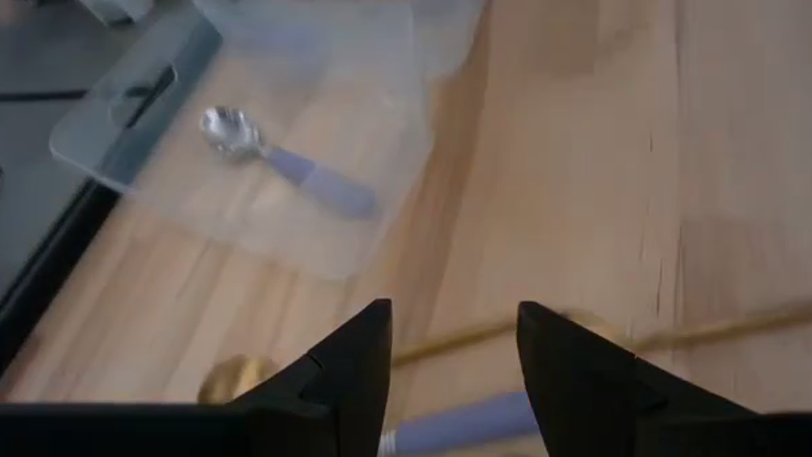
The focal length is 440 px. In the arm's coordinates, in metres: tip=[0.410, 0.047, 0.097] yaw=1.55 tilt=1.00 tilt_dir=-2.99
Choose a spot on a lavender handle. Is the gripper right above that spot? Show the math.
Lavender handle: at (495, 419)
Going straight down, the gripper lands at: (506, 423)
Gap right in the image ≈ -0.004 m
Gap up in the image ≈ 0.002 m
Image right, in the arm's axes = (cos(yaw), sin(yaw)) = (cos(1.55), sin(1.55)) = (0.021, 1.000)
Image up, in the arm's axes = (-sin(yaw), cos(yaw)) = (-1.000, 0.021)
Move = gap right × image right + gap up × image up = -0.004 × (0.021, 1.000) + 0.002 × (-1.000, 0.021) = (-0.002, -0.004) m
Goal = tip + move = (0.410, 0.047) + (-0.002, -0.004) = (0.408, 0.043) m
Length of the move = √((-0.002)² + (-0.004)²) = 0.004 m
Lined up (within 0.02 m)? 0.004 < 0.02, so yes
